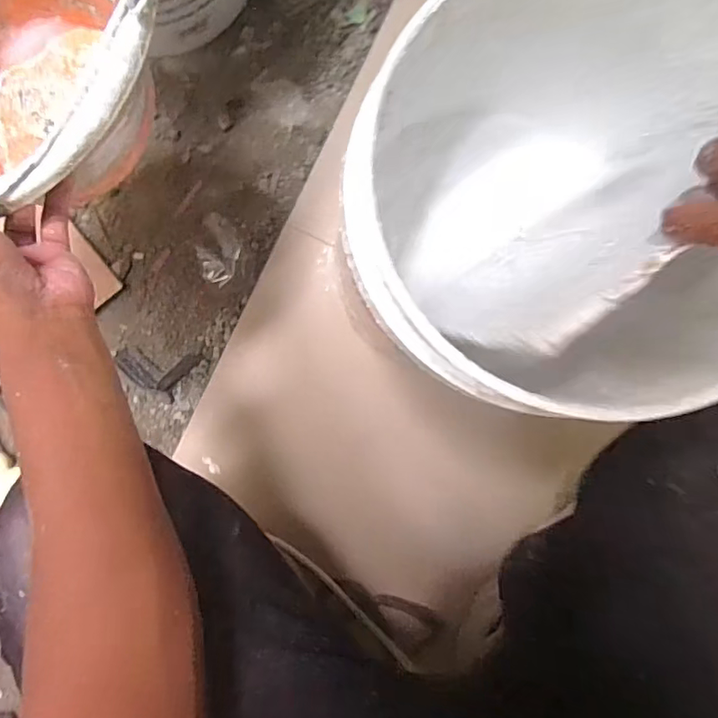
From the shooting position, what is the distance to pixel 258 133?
67.9cm

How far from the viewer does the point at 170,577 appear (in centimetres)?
26.9

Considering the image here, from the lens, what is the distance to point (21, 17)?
404 mm

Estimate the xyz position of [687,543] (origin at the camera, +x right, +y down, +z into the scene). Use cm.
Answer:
(23.1, 13.4, 46.0)

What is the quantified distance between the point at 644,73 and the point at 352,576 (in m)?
0.565

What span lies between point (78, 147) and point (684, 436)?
1.540 ft

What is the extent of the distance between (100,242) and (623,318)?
578 millimetres

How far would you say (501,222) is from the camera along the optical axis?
58.9 centimetres

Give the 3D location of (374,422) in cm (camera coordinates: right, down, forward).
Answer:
(0.7, 7.2, 65.2)

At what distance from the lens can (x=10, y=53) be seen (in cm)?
41.6

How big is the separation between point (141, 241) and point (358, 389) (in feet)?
1.090

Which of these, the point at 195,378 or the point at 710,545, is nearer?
the point at 710,545

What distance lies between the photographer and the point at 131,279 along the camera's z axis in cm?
66.3

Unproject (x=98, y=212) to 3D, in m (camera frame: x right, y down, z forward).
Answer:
(-0.344, -0.191, 0.659)

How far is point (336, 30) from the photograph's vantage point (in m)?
0.690

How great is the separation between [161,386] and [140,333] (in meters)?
0.076

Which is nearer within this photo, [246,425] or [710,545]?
[710,545]

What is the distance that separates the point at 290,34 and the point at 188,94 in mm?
151

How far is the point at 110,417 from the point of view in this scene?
10.62 inches

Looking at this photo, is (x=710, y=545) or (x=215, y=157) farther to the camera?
(x=215, y=157)

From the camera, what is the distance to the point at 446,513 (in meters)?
0.650
